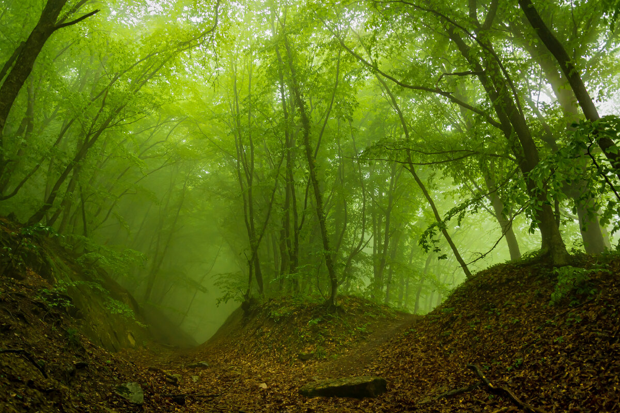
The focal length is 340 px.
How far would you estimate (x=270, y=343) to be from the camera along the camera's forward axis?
989 centimetres

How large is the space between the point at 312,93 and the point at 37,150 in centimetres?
781

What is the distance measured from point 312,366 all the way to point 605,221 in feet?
21.5

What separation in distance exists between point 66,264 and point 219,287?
18.1 ft

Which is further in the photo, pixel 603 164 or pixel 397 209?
pixel 397 209

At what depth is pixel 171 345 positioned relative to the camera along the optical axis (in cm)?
1584

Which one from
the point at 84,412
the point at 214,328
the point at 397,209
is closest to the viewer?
the point at 84,412

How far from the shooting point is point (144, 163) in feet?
40.8

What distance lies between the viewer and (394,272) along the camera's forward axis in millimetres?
16438

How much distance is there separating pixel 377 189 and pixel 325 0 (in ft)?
37.3

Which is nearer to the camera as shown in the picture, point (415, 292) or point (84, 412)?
point (84, 412)

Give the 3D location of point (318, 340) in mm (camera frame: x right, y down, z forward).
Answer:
(231, 3651, 9102)

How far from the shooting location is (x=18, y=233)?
7496 millimetres

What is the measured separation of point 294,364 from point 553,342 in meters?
5.74

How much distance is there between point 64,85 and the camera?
33.3ft

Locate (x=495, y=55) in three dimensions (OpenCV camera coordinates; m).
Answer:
(3.43, -2.80, 6.21)

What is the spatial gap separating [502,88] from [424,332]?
5.21 m

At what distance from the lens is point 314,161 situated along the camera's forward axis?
10.0 meters

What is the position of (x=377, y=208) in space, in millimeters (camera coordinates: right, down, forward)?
(3717, 127, 18359)

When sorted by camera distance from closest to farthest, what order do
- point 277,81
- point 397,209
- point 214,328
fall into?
point 277,81
point 397,209
point 214,328

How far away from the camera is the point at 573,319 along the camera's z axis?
4.59 m

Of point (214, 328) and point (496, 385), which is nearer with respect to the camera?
point (496, 385)

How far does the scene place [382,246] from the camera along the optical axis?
18953 millimetres
